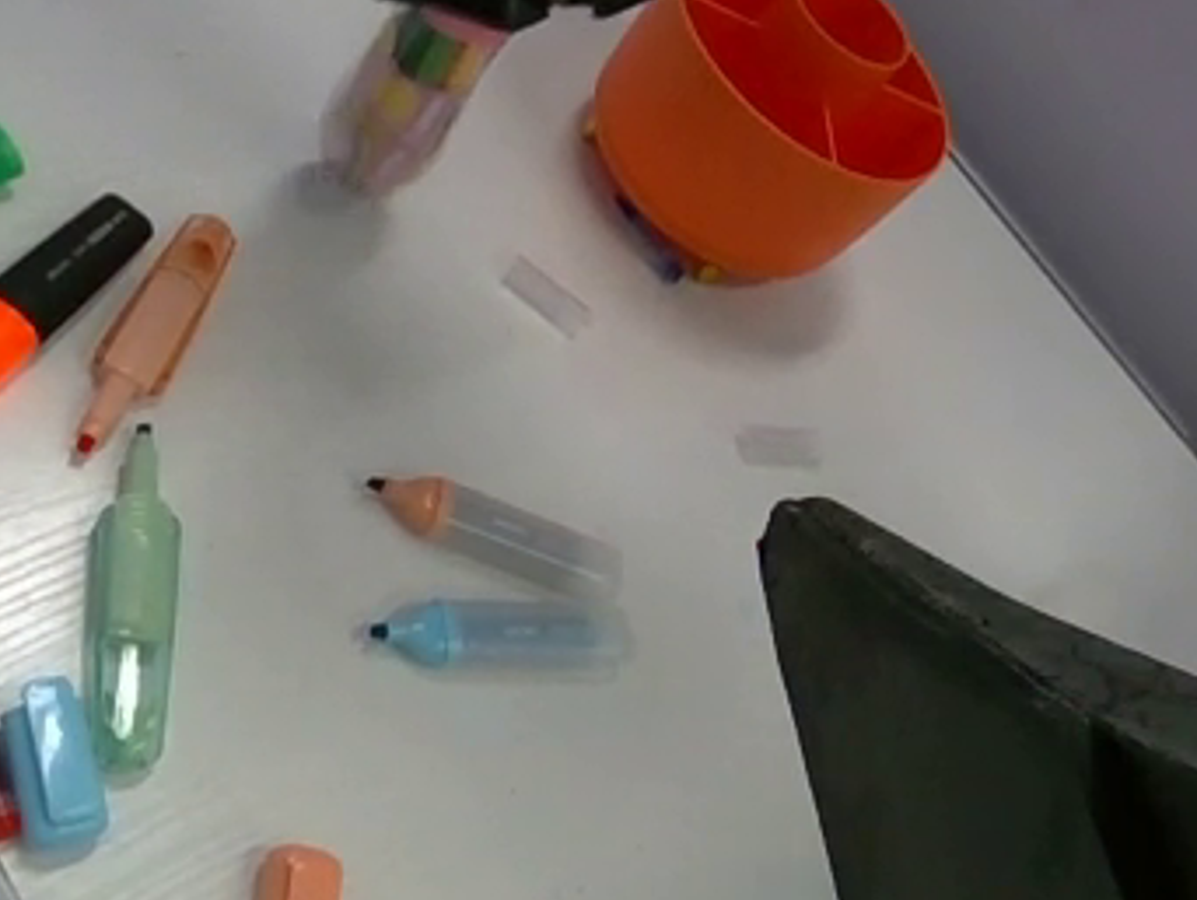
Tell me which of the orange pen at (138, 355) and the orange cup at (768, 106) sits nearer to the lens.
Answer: The orange pen
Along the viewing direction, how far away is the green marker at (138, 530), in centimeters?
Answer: Approximately 42.3 cm
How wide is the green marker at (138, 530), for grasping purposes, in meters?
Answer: Approximately 0.026 m
